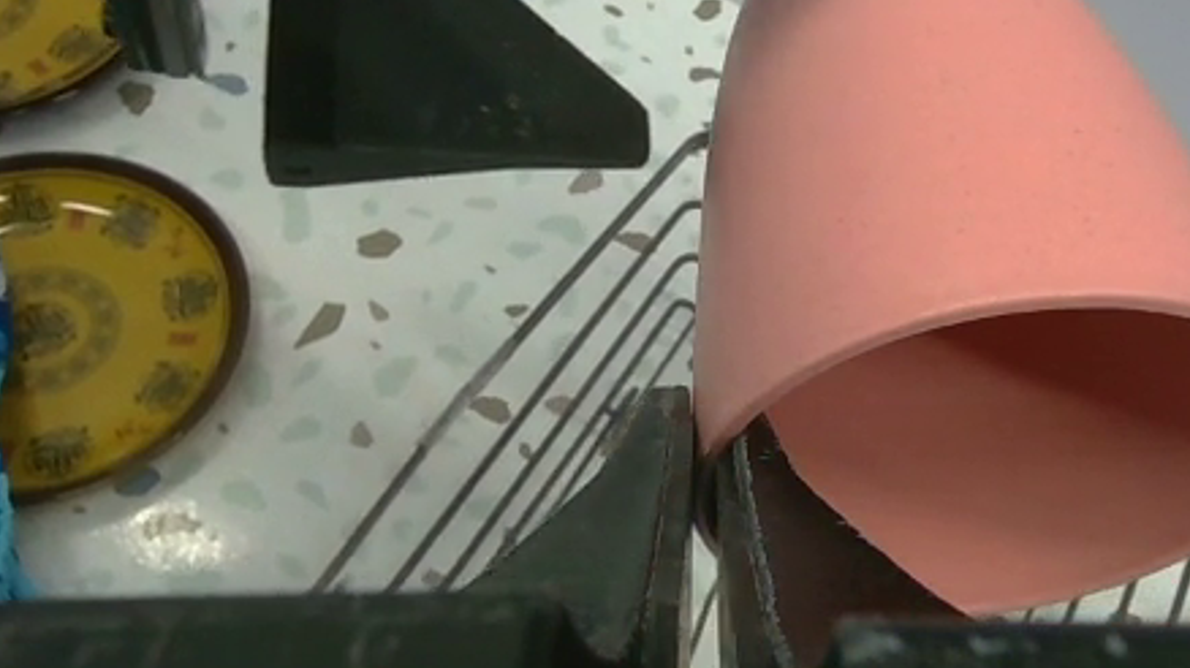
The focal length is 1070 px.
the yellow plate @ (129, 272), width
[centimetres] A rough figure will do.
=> 9 centimetres.
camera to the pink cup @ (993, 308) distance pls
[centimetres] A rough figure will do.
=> 10 centimetres.
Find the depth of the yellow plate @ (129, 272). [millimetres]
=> 431 millimetres.
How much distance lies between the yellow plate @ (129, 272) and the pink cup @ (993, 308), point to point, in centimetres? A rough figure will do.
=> 42 centimetres.
